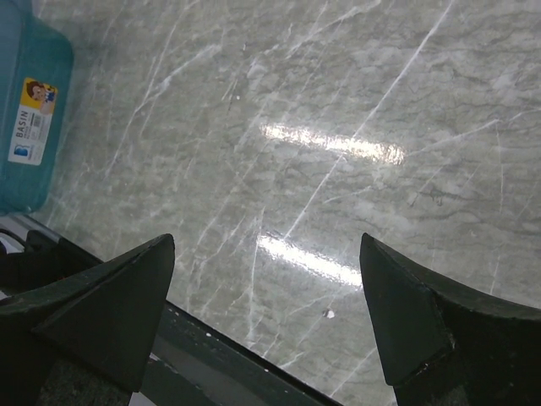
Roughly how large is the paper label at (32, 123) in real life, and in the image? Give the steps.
Real span ≈ 12.4 cm
Edges: (24, 163), (42, 82)
Span in pixels = √((42 - 24)² + (163 - 82)²) = 83 px
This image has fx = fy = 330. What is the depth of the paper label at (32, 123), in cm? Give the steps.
Depth = focal length × real span / span in pixels = 330 × 12.4 / 83 = 49.3 cm
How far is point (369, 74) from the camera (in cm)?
29.6
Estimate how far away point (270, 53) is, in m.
0.348
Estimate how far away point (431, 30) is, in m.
0.272
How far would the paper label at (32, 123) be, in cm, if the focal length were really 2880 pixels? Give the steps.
Depth = focal length × real span / span in pixels = 2880 × 12.4 / 83 = 430.3 cm
